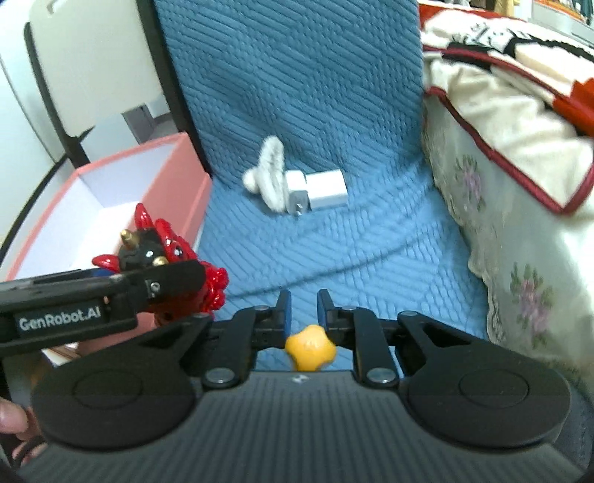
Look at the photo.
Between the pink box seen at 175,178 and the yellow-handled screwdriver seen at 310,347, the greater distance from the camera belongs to the pink box.
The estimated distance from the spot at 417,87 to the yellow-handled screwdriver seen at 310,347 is 0.404 metres.
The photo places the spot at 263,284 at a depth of 0.319 metres.
